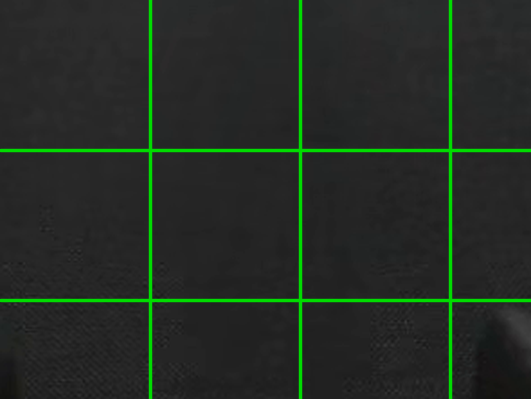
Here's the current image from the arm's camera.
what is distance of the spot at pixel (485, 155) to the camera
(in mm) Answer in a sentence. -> The camera is 322 mm from the spot at pixel (485, 155).
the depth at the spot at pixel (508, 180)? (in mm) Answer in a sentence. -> It's 315 mm away.
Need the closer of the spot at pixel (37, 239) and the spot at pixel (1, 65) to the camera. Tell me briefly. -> Looks like the spot at pixel (37, 239).
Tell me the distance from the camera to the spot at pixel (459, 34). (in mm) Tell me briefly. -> About 360 mm.
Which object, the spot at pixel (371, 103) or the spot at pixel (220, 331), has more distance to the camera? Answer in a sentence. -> It would be the spot at pixel (371, 103).
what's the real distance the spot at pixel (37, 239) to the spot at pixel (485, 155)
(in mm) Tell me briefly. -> Around 162 mm.
